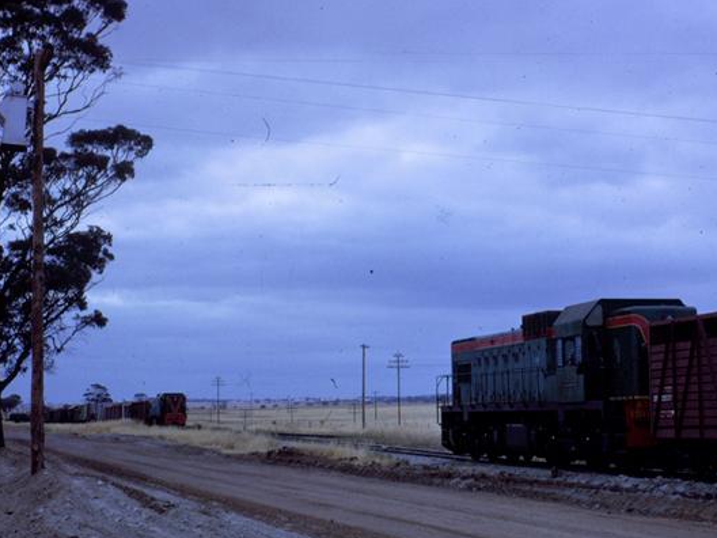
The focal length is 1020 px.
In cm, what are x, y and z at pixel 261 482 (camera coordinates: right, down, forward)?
(-265, 587, 2828)

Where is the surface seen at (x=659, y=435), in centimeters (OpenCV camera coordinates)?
(743, 412, 2473)

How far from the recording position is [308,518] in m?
19.0

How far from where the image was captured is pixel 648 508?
1913 cm

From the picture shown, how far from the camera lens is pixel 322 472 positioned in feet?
106

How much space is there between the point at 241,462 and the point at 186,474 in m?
7.32

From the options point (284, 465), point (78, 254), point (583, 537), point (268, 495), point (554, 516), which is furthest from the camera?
point (78, 254)

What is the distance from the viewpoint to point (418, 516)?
61.7 ft

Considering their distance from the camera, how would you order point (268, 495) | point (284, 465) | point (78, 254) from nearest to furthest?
point (268, 495) < point (284, 465) < point (78, 254)

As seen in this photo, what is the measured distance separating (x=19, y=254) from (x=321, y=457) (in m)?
14.8

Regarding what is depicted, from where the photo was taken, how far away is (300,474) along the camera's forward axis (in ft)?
103

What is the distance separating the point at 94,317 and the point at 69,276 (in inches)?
148

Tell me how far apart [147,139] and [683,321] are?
84.1 ft

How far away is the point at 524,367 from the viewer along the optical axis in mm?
32066

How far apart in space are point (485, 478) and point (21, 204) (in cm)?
2385

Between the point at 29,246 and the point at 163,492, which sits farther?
the point at 29,246

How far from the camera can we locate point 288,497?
2342 centimetres

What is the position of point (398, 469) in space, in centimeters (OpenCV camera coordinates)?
(125, 619, 3153)

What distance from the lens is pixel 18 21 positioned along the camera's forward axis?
3782cm

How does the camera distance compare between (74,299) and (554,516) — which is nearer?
(554,516)

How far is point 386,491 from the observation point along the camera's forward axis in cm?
2477

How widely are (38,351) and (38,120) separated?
20.6ft

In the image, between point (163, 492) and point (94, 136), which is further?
point (94, 136)
